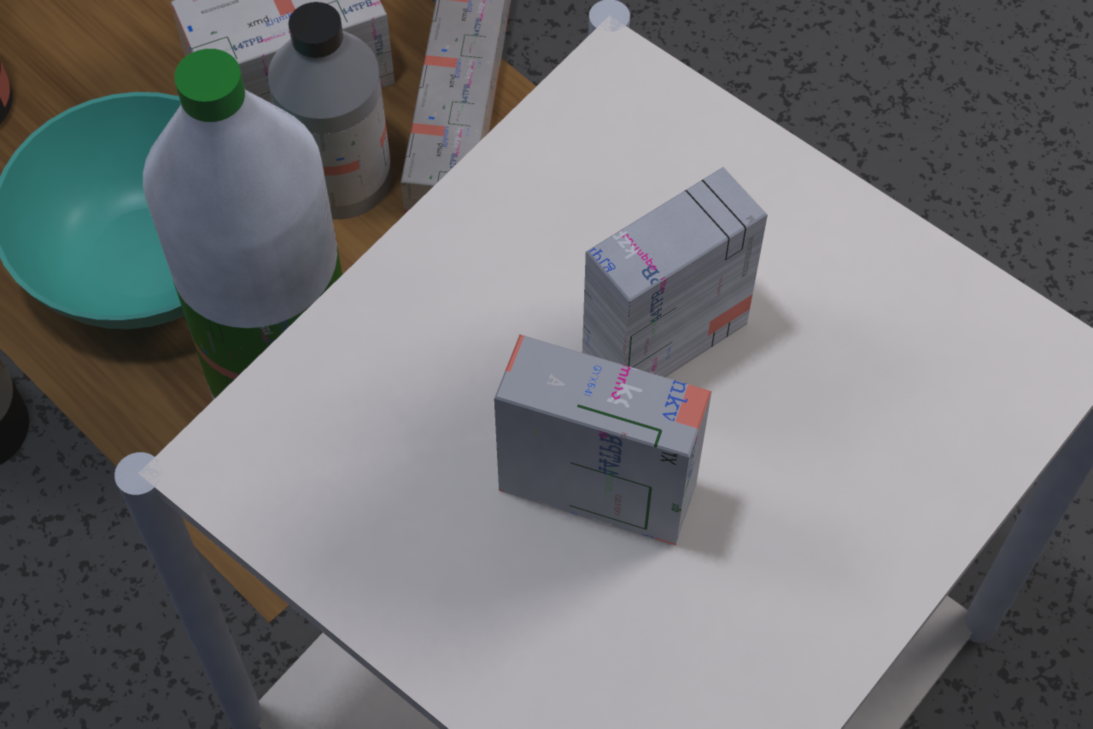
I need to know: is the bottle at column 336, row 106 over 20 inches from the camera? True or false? true
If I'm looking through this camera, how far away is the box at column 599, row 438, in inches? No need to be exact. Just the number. 27
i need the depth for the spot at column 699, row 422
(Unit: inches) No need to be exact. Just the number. 27
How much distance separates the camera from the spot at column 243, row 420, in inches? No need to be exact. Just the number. 30
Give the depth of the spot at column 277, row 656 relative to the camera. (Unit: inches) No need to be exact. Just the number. 42
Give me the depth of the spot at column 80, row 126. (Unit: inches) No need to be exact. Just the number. 46
